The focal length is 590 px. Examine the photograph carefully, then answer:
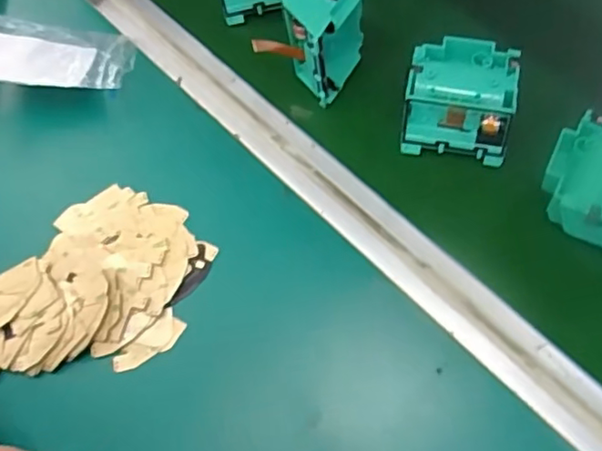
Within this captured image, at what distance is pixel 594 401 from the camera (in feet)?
1.06

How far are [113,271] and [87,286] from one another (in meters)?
0.02

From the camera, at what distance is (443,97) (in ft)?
1.28

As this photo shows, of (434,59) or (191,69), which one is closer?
(434,59)

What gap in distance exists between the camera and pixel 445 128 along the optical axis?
397mm

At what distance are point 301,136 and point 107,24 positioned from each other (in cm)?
19.5

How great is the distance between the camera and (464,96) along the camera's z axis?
1.277 ft

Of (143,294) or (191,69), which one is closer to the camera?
(143,294)

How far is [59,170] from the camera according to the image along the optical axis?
468mm

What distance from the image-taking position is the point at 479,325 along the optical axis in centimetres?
35.2

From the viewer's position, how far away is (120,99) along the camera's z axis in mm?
455

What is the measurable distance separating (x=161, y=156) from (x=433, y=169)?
0.20m

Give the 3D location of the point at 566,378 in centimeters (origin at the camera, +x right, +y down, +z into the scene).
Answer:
(15.6, 8.9, 33.0)

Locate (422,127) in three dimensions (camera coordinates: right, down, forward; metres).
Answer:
(0.086, -0.069, 0.401)

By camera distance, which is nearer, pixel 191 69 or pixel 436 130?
pixel 436 130

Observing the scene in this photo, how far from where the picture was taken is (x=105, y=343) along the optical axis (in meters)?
0.37

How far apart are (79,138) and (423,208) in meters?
0.27

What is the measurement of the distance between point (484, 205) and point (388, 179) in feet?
0.23

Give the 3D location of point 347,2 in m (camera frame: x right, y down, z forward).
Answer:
(0.033, -0.152, 0.394)

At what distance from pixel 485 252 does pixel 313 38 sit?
0.19 meters

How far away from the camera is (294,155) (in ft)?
1.39
